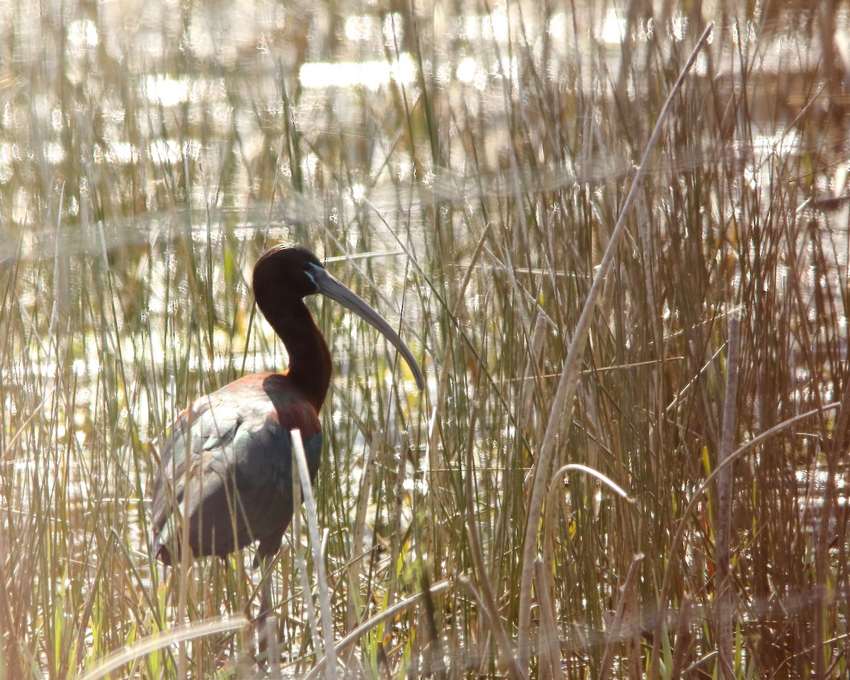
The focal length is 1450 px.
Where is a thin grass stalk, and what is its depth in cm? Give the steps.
Location: (573, 364)
Endpoints: (522, 664), (705, 27)
Apparent span = sqrt((705 - 522)**2 + (664 - 27)**2) = 663 px
Actual span ~ 51.0 cm
Distance = focal length * actual span / apparent span = 1450 * 51.0 / 663 = 111.5 cm
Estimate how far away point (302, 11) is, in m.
1.549
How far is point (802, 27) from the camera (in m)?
1.421
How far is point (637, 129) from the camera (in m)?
1.379
